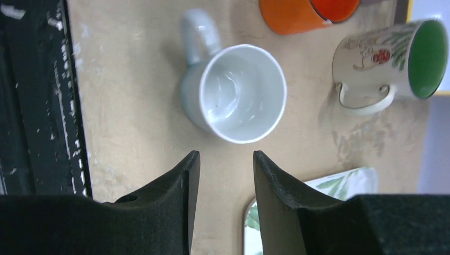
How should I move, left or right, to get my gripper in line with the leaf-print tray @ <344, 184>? Right
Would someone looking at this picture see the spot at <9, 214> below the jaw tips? Yes
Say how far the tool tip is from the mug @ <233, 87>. 14.7 centimeters
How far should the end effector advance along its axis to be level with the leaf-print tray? 10.8 centimeters
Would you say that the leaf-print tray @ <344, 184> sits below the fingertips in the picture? Yes
